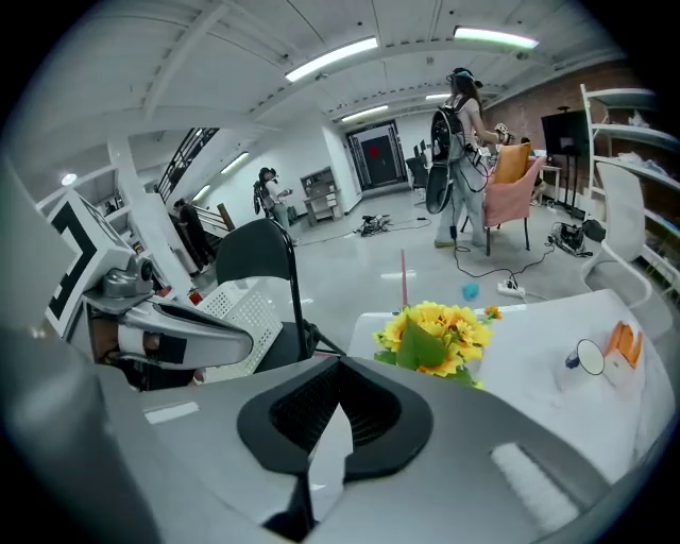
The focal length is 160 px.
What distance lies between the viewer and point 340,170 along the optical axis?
3824mm

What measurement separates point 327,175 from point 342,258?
280.2 cm

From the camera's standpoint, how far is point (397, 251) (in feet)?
5.474

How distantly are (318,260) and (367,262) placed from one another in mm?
737

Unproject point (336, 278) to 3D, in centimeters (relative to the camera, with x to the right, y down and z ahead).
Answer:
(-4.2, 1.8, 159.2)

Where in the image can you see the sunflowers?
[434, 336]

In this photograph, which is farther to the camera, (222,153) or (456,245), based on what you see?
(222,153)

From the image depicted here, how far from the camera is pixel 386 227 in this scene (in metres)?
2.300

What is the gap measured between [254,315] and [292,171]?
4446 millimetres

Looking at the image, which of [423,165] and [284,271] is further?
[423,165]

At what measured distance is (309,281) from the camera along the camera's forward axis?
1725mm

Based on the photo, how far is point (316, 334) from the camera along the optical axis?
19.72 inches

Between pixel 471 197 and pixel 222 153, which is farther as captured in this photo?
pixel 222 153

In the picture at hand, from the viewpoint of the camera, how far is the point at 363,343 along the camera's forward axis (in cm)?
40.3

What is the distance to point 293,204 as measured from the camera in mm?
4219

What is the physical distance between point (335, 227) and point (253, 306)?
9.887 ft

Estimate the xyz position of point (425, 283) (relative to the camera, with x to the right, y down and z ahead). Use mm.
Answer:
(644, 46, 1133)

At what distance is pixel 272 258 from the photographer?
45.3cm
